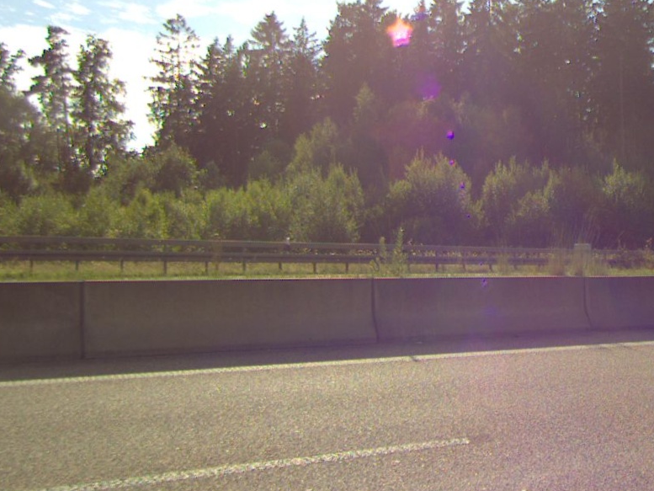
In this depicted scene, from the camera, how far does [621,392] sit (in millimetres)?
7270

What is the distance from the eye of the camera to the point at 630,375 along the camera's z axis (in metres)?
8.08

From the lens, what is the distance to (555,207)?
51909mm

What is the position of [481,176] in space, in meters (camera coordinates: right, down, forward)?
(12.30, -5.27, 64.75)

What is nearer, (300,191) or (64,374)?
(64,374)

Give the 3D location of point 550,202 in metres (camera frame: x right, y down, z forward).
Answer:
(14.50, -2.70, 52.42)

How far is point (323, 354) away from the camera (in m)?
9.65

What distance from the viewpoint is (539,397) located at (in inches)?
289

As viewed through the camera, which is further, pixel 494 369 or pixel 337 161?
pixel 337 161

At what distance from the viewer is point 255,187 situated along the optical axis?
55.2 metres

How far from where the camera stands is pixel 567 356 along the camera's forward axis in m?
9.17

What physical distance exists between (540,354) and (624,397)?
2.47m

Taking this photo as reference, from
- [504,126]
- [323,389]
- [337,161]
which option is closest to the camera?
[323,389]

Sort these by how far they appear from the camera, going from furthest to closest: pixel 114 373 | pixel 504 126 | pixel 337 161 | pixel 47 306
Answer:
1. pixel 504 126
2. pixel 337 161
3. pixel 47 306
4. pixel 114 373

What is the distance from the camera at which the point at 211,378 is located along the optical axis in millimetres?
8190

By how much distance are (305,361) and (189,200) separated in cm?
4125

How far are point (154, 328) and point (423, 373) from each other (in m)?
3.48

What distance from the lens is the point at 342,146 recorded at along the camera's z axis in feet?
219

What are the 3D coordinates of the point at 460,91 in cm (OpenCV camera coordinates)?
(1241, -1374, 7563)

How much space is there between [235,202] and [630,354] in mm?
40878

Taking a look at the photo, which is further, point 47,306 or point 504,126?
point 504,126

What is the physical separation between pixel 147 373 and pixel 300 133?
67.1 m

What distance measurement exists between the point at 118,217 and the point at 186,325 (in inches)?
1612
